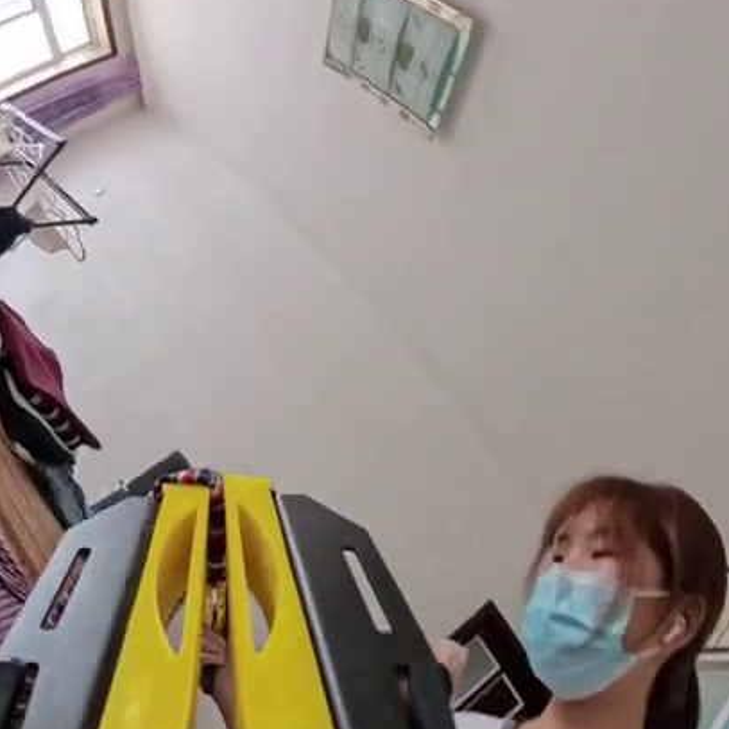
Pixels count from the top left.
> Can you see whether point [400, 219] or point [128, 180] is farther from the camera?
point [128, 180]
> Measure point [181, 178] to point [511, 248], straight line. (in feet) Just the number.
9
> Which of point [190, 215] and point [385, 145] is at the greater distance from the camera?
point [190, 215]
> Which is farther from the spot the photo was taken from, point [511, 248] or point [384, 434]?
point [384, 434]
